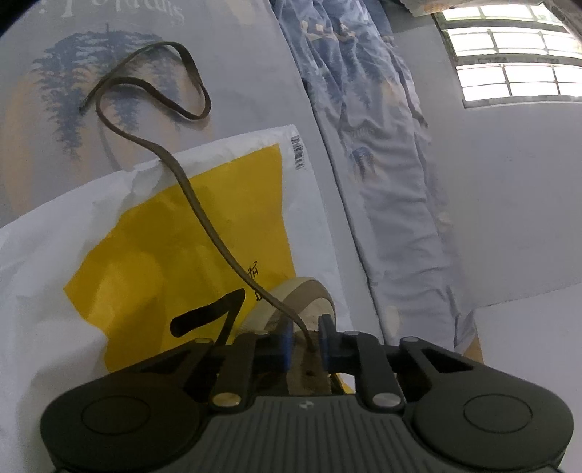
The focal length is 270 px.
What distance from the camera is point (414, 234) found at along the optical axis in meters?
0.82

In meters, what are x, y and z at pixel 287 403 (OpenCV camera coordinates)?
(-0.004, 0.036, 0.060)

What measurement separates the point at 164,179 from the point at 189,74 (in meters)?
0.12

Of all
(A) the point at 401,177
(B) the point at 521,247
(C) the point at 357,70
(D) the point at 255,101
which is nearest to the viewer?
(D) the point at 255,101

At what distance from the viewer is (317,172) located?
41.9 centimetres

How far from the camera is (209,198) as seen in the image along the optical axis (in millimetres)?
146

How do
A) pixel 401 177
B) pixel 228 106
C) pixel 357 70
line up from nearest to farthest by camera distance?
pixel 228 106
pixel 357 70
pixel 401 177

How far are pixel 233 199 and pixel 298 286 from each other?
0.290 feet

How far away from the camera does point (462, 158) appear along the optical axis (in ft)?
3.62

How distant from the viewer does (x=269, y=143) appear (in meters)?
0.21

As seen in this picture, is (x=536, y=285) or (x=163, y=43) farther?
(x=536, y=285)

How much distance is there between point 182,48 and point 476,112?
1341mm

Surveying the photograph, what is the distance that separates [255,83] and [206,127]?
13.2 centimetres

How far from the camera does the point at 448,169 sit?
114.7 centimetres

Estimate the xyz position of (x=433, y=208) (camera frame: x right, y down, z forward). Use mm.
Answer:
(513, -189, 995)

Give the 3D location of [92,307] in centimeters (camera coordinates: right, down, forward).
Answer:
(-8.9, 2.2, 8.7)

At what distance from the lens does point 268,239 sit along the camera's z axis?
0.23 metres

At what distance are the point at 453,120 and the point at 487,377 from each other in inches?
53.05

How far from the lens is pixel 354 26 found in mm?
613

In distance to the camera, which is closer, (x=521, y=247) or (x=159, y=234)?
(x=159, y=234)

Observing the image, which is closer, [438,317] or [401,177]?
[401,177]

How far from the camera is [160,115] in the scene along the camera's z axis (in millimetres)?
143

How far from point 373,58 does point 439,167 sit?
0.70 meters
